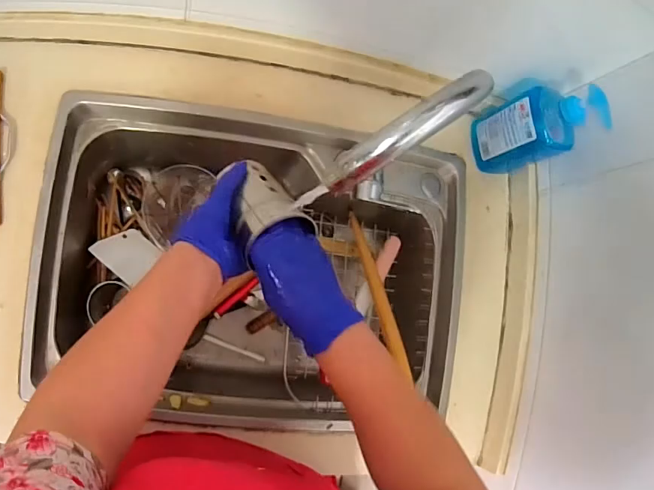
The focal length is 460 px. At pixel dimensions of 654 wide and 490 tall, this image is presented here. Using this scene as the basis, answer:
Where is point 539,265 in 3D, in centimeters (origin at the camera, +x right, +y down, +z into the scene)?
(33.9, 2.9, 68.0)

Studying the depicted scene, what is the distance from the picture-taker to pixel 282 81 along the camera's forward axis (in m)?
0.653

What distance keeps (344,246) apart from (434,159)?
0.669ft

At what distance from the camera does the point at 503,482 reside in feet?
2.057

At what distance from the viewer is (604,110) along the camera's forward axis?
51.1 cm

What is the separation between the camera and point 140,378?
329mm

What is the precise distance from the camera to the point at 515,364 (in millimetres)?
676

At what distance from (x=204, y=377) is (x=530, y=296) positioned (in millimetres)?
554

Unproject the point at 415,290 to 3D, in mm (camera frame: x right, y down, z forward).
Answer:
(141, 71, 722)

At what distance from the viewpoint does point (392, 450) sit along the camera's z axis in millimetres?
362

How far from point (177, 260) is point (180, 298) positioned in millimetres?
39

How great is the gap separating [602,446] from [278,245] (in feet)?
1.610

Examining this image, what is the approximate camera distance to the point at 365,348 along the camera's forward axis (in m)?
0.405

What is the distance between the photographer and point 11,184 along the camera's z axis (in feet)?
1.664

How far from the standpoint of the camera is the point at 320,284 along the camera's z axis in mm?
441

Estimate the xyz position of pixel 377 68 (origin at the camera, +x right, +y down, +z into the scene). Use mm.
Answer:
(79, -260, 647)
